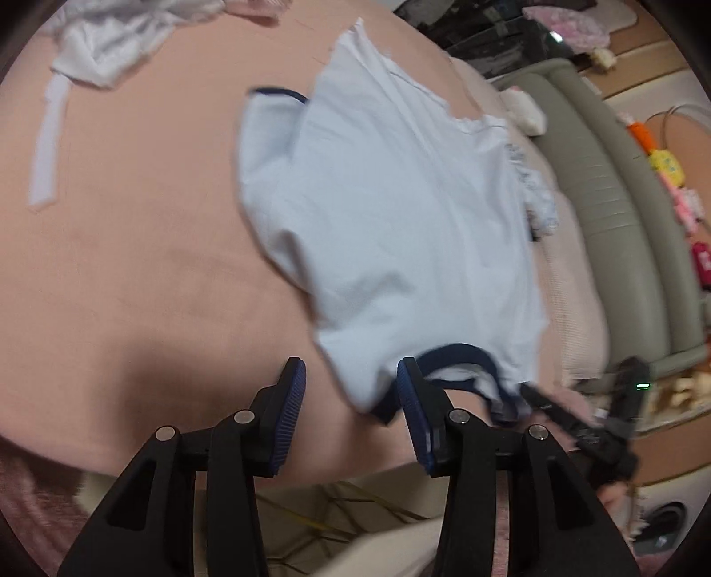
range to the spot at pixel (366, 231)	13.9 centimetres
viewer distance to the spot at pixel (140, 296)	8.9 centimetres
camera depth of the spot at pixel (547, 245)	48.9 centimetres
the spot at pixel (547, 245) → the spot at pixel (366, 231) length	56.0 centimetres
depth gap the spot at pixel (503, 133) vs the spot at pixel (231, 452)	29.6 centimetres
nearest to cam (the spot at pixel (201, 121)|the spot at pixel (513, 387))	the spot at pixel (201, 121)
